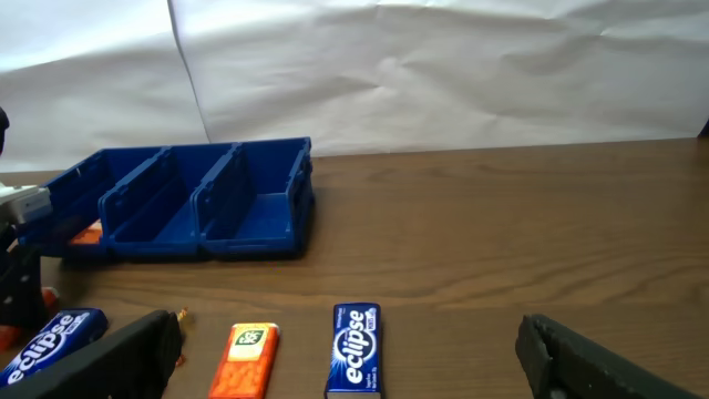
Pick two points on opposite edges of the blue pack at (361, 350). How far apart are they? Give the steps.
Actual span ≈ 3.3 cm
Endpoints: (332, 350), (380, 350)
Span in the image = 380 - 332 = 48 px
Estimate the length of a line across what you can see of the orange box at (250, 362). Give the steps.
Actual span ≈ 3.8 cm
Endpoints: (223, 356), (270, 368)
Span in the image = sqrt((270 - 223)^2 + (368 - 356)^2) = 49 px
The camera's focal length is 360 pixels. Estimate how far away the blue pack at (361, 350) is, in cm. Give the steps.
Depth = focal length * actual span / span in the image = 360 * 3.3 / 48 = 24.8 cm
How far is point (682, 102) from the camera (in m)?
0.552
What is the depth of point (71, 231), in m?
0.431
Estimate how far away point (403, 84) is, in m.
0.552
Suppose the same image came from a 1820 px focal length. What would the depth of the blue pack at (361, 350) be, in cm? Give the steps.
Depth = focal length * actual span / span in the image = 1820 * 3.3 / 48 = 125.1 cm
